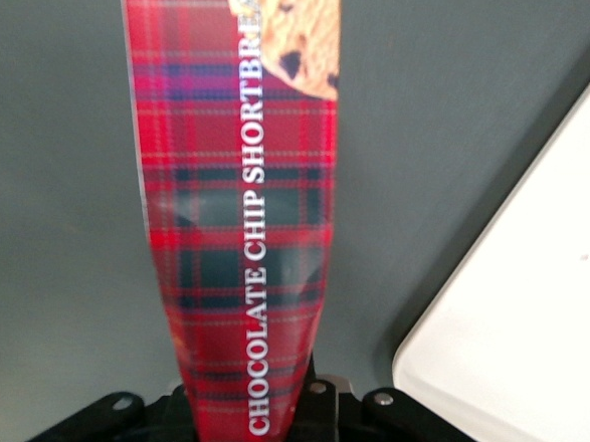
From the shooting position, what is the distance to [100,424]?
0.099 meters

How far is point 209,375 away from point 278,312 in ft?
0.062

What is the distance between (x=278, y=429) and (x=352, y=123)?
0.155 meters

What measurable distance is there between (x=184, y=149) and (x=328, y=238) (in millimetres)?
31

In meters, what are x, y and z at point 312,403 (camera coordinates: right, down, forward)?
(0.005, 0.051, 0.107)

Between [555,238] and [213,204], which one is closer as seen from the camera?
[213,204]

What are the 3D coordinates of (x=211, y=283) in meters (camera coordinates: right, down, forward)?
(-0.015, 0.012, 0.071)

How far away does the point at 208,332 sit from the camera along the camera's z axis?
73 mm

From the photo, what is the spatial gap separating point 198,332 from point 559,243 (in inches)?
8.67

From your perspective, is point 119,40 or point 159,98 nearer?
point 159,98

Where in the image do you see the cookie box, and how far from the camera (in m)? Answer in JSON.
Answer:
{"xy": [242, 213], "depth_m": 0.069}

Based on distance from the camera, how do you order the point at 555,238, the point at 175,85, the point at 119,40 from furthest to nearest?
the point at 555,238, the point at 119,40, the point at 175,85

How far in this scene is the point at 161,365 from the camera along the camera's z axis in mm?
234

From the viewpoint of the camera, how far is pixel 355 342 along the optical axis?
0.236 m

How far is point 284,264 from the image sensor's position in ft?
0.235

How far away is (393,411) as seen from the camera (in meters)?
0.101

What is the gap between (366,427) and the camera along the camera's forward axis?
0.104 metres

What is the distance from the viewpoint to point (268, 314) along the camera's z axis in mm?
73
